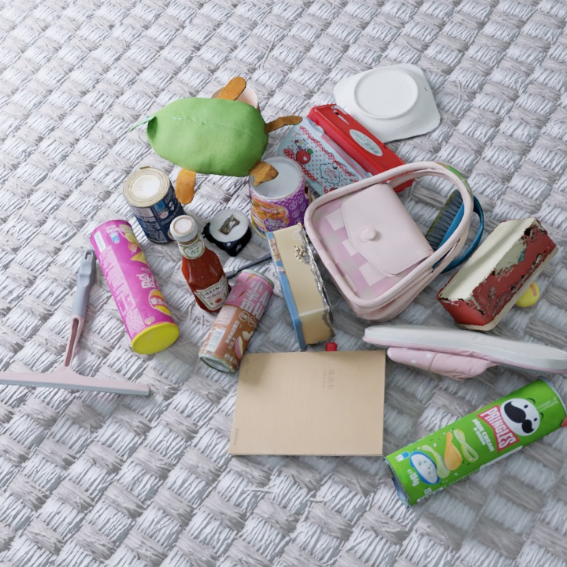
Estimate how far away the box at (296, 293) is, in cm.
103.9
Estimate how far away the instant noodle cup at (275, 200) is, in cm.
111.6
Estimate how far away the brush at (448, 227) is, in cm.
107.3
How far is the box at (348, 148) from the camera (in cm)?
115.8
